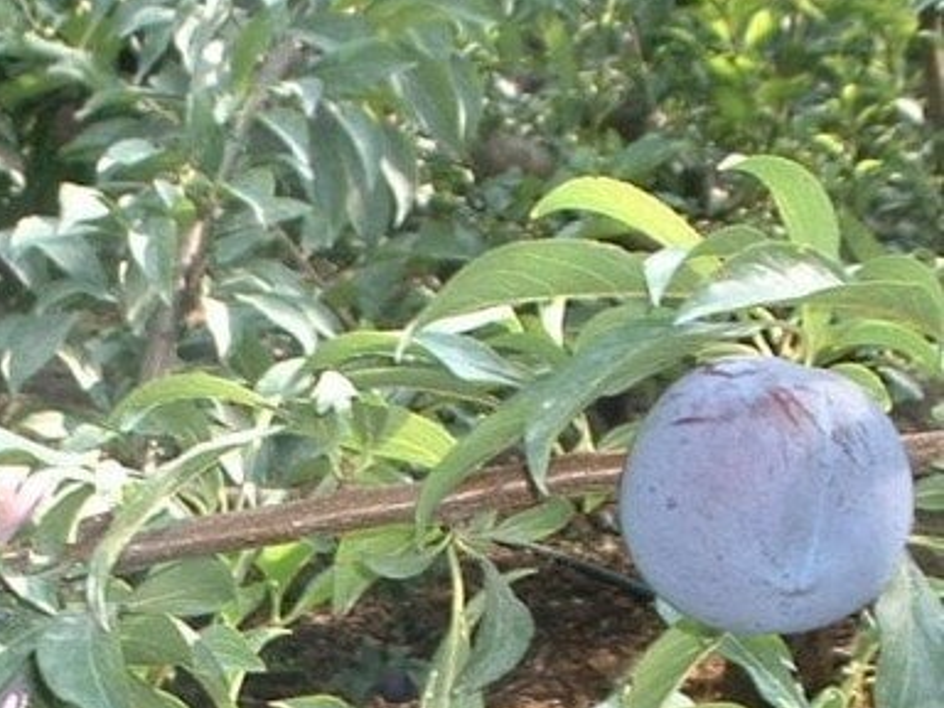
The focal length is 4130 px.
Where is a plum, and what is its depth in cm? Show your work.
Location: (765, 497)
Edge pixels: (623, 480), (913, 515)
Size in pixels = √((913 - 623)² + (515 - 480)²) = 292 px
Physical size ≈ 5.8 cm
Depth = focal length × physical size / size in pixels = 4130 × 5.8 / 292 = 82.0 cm
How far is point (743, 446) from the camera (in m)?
0.818
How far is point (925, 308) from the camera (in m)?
0.798
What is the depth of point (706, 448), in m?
0.822
